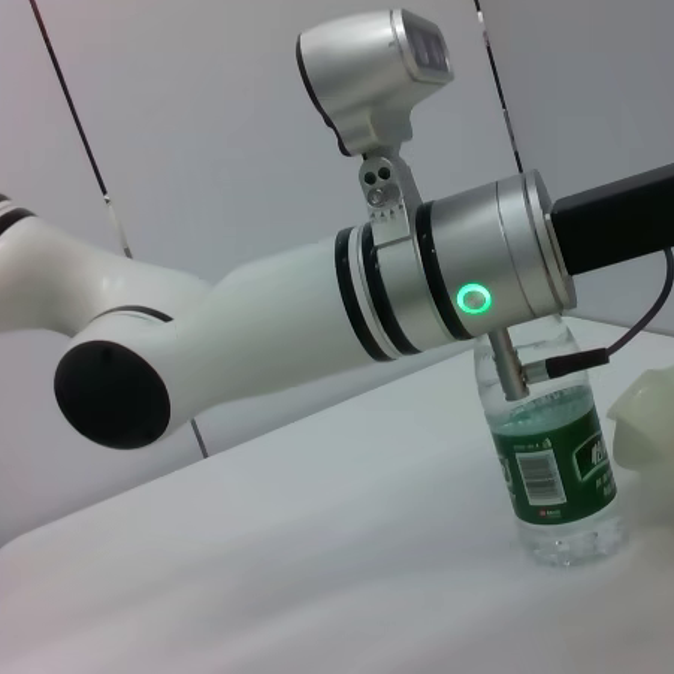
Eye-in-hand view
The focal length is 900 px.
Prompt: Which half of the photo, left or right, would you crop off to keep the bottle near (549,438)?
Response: left

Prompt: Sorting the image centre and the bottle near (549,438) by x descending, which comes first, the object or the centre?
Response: the object

